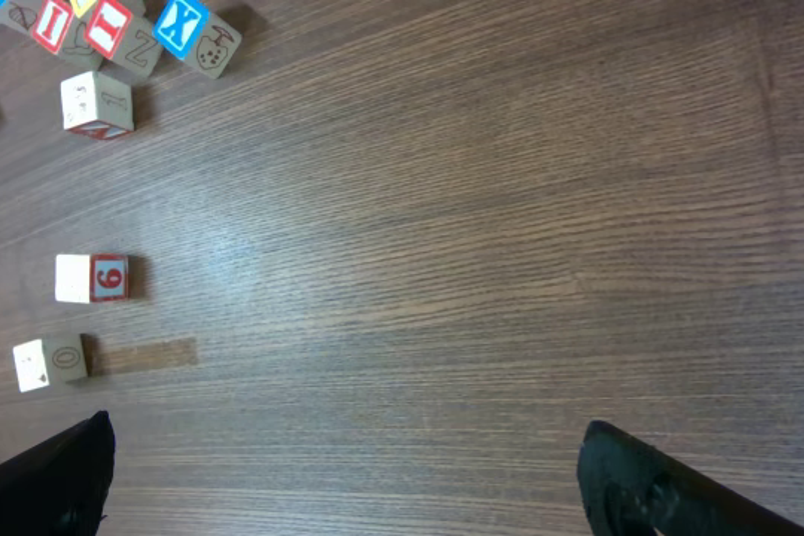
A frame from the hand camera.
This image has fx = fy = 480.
vertically in the picture, does the airplane cube at (91, 274) go down or up to reach the whitish animal cube at (94, 96)?
up
If the gripper moves 40 cm straight forward, do its fingertips overshoot the position level with the whitish animal cube at (94, 96)?
yes
Can you say whether moving the gripper left would take it toward the airplane cube at (91, 274)?
yes
In this image, should the gripper shift left or right to narrow the gap between itself and the whitish animal cube at (94, 96)?
left
